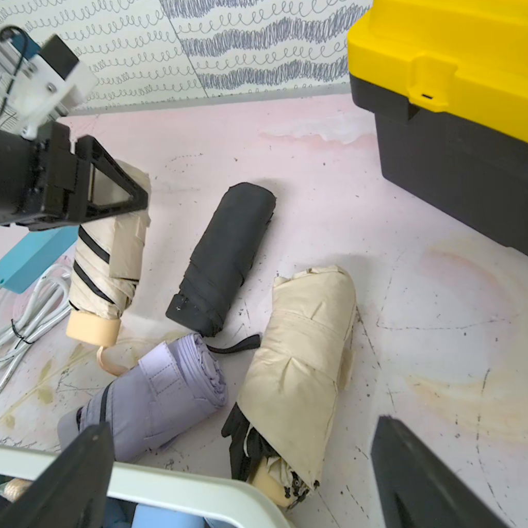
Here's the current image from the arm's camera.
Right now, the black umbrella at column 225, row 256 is twenty-five centimetres from the gripper tips.
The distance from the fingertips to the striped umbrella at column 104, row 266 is twenty-five centimetres.
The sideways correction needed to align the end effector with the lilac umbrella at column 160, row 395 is seven centimetres left.
